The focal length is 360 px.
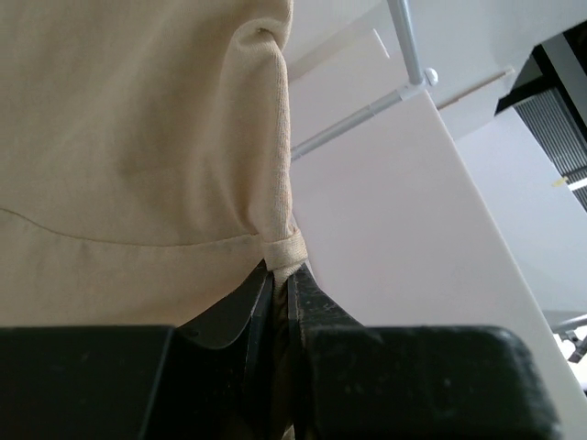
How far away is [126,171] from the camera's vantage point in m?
0.187

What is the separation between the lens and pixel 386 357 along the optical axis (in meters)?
0.032

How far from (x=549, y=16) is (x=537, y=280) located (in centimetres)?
107.3

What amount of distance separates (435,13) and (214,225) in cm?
96.5

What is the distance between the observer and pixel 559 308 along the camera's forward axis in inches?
61.31

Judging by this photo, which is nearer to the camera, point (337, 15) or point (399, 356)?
point (399, 356)

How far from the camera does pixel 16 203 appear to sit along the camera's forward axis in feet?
0.675

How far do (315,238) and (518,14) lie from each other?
2.996ft

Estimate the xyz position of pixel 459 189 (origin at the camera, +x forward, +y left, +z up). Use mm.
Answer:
(701, -320, 71)

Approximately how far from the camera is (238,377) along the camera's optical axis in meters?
0.054

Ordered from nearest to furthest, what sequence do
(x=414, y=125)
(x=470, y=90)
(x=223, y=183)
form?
(x=223, y=183) → (x=414, y=125) → (x=470, y=90)

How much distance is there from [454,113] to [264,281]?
1663 mm

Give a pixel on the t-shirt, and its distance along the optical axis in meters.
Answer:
(280, 252), 0.122 meters

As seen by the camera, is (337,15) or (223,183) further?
(337,15)

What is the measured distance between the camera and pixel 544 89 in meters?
1.800

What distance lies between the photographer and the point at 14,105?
20.3cm

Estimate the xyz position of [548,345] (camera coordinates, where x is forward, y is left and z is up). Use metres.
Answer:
(0.630, -0.448, -0.213)

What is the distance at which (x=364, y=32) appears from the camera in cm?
81.1
